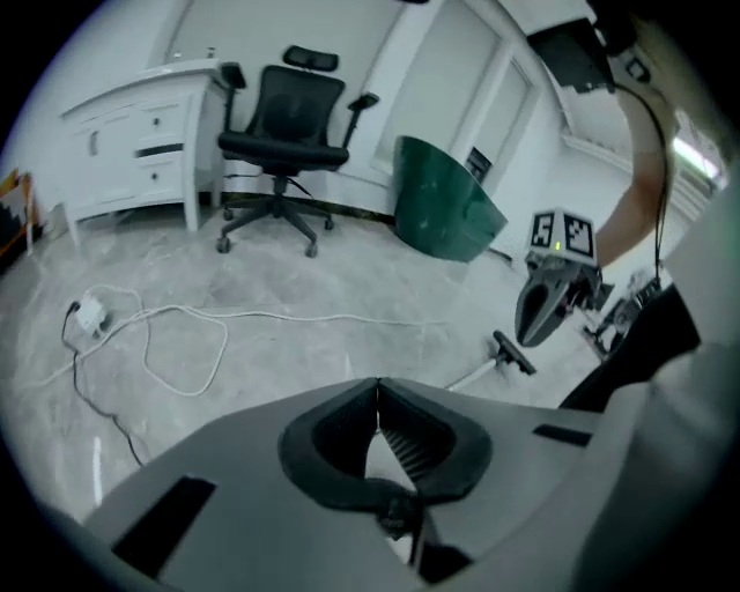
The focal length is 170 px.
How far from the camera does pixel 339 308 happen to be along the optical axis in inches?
22.97

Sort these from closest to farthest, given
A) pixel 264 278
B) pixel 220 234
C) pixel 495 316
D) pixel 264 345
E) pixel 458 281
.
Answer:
pixel 264 345
pixel 264 278
pixel 220 234
pixel 495 316
pixel 458 281

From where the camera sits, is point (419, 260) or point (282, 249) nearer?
point (282, 249)

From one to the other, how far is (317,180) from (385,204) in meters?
0.620

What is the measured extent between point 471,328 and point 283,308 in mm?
765

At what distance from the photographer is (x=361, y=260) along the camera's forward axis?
886mm

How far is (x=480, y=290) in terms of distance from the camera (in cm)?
112.3

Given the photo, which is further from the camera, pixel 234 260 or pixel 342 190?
pixel 342 190

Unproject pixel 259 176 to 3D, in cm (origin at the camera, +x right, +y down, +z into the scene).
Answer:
(-80.5, -83.9, 96.3)

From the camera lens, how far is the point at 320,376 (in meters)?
0.387

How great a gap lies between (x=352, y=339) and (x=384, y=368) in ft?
0.409

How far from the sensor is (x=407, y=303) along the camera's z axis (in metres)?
0.730

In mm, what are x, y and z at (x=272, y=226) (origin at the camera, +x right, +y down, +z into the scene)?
(-585, -399, 889)

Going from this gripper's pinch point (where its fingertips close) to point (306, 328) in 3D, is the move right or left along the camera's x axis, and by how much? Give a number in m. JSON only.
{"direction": "left", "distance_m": 0.199}

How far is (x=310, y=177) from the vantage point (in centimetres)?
109.3

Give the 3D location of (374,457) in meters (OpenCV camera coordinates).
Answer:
(0.000, 0.330, 0.280)

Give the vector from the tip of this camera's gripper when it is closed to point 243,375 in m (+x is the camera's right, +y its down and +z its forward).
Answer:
(-0.300, 0.127, 0.209)

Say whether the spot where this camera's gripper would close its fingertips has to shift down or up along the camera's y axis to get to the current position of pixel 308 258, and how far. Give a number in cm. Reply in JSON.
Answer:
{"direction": "up", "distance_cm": 21.9}

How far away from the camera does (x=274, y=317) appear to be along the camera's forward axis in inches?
18.36

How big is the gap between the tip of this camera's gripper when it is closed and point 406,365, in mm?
414

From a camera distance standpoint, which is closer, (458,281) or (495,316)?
(495,316)

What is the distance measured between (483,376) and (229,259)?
1052 mm

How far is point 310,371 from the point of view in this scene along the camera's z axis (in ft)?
1.270

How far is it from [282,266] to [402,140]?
0.990 m

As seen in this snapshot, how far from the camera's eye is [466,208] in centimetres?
98.5

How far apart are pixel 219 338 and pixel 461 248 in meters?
1.500

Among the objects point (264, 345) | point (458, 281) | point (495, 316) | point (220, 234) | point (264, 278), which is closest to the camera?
point (264, 345)
